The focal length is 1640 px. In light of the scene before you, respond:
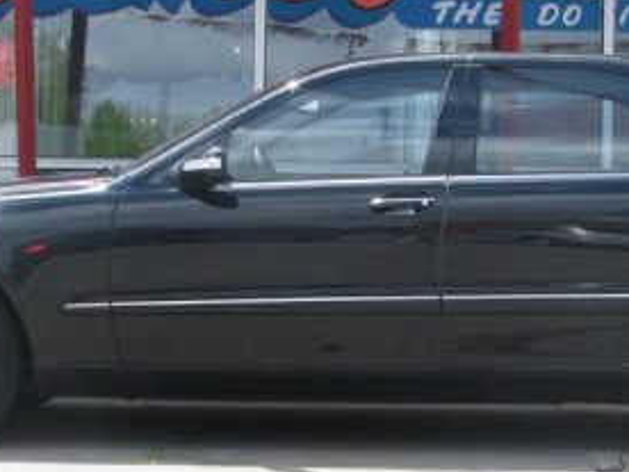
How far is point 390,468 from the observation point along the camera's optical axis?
6779mm

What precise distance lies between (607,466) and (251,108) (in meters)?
2.13

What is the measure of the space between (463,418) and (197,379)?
1.76 metres

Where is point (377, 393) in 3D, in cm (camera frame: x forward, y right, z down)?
(694, 27, 67)

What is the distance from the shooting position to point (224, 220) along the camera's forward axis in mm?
6788

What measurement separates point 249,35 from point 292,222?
14.5 feet

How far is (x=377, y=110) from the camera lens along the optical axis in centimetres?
693

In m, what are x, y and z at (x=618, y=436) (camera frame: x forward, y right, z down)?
(7.64, 1.43, 0.94)

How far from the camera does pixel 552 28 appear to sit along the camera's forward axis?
1089cm

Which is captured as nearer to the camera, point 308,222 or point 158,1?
point 308,222

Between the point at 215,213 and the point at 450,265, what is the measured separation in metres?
0.99

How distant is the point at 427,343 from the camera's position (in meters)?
6.74

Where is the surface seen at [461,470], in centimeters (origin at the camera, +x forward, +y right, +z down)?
(674, 61, 97)

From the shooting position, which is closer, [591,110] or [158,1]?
[591,110]

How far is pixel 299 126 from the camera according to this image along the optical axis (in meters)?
6.93

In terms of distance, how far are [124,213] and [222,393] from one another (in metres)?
0.88

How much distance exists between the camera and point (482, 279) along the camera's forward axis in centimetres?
671

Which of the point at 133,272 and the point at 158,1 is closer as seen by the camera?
the point at 133,272

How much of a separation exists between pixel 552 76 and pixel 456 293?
3.39 ft

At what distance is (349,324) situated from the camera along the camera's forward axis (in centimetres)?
675

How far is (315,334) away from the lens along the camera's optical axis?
6.76 m
